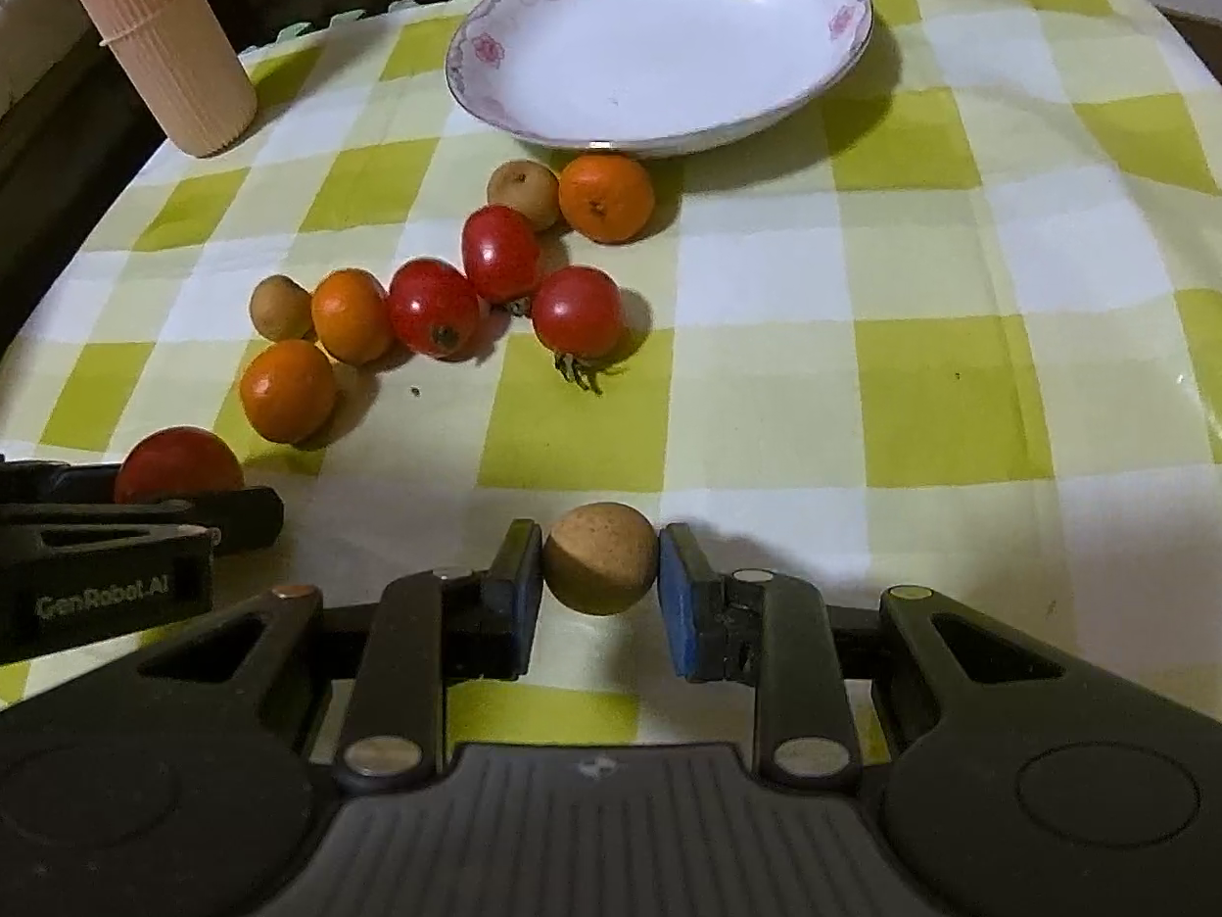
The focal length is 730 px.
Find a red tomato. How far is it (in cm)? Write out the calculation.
Pixel: (434, 312)
Opposite edges: (400, 340), (463, 277)
Span in the image = √((463 - 400)² + (340 - 277)²) = 89 px
Real span ≈ 3.0 cm
Depth = focal length × real span / span in the image = 730 × 3.0 / 89 = 24.6 cm
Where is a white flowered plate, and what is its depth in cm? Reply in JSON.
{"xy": [674, 37], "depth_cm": 31.8}
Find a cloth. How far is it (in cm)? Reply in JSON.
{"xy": [1000, 329], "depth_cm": 20.5}
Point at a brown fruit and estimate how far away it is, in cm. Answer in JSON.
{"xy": [527, 187], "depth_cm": 25.5}
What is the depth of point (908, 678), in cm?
7.4
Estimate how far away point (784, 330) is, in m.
0.225
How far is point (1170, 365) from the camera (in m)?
0.175
